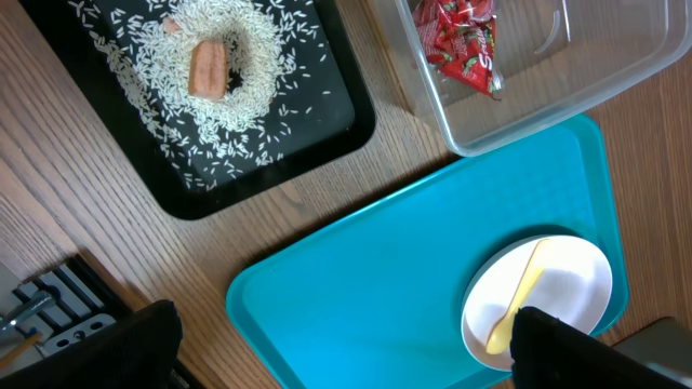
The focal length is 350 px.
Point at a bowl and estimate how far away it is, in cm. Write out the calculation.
Pixel: (570, 293)
Edges: (461, 330), (608, 261)
Span in the image = √((608 − 461)² + (330 − 261)²) = 162 px
True span ≈ 18.7 cm
Depth = focal length × true span ÷ span in the image = 350 × 18.7 ÷ 162 = 40.4 cm
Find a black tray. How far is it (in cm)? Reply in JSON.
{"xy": [318, 144], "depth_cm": 31.5}
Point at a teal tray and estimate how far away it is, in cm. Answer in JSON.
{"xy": [344, 307], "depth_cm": 38.3}
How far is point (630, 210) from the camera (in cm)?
40.2
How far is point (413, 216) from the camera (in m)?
0.358
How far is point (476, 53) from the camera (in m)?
0.245
